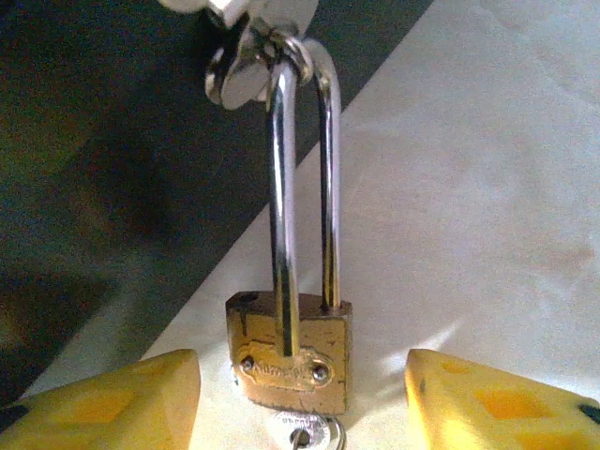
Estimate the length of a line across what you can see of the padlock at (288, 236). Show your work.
True span ≈ 8.1 cm
Edges: (288, 36), (288, 409)
Span in pixels = 409 - 36 = 373 px
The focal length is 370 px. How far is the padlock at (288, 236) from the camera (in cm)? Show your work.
Depth = focal length · true span / span in pixels = 370 · 8.1 / 373 = 8.0 cm
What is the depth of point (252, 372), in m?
0.088
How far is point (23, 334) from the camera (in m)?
0.067
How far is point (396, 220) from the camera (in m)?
0.106
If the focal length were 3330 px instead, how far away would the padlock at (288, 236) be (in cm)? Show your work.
Depth = focal length · true span / span in pixels = 3330 · 8.1 / 373 = 72.3 cm
